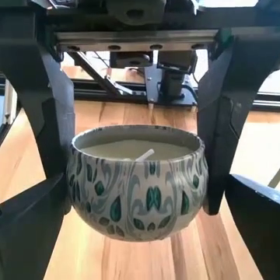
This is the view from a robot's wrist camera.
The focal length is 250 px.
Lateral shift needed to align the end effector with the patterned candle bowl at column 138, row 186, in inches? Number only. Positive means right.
-0.3
